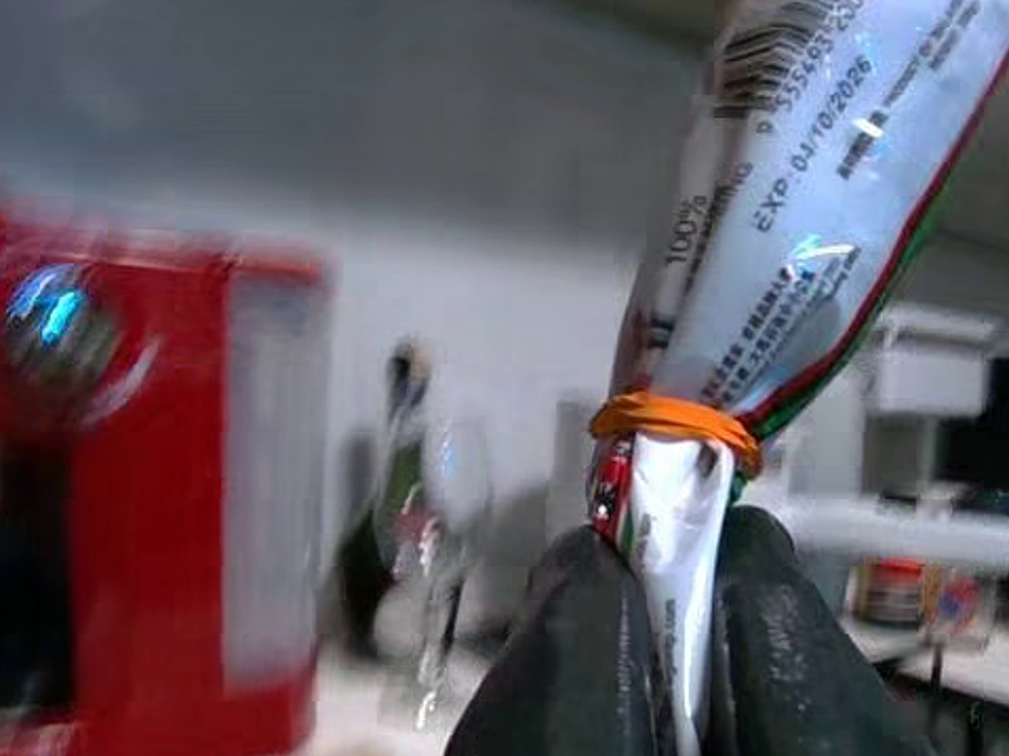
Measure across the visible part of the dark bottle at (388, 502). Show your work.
Physical span: about 21.3 cm
Edges: (349, 650), (427, 361)
Span in pixels = sqrt((427 - 349)^2 + (650 - 361)^2) = 299 px
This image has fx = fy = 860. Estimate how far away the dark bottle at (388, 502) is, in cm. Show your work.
Distance from the camera = focal length * physical span / span in pixels = 860 * 21.3 / 299 = 61.3 cm
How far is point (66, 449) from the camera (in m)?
0.392
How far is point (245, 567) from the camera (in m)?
0.451
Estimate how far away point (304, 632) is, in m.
0.497
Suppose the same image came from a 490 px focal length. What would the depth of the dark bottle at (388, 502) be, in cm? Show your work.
Distance from the camera = focal length * physical span / span in pixels = 490 * 21.3 / 299 = 34.9 cm
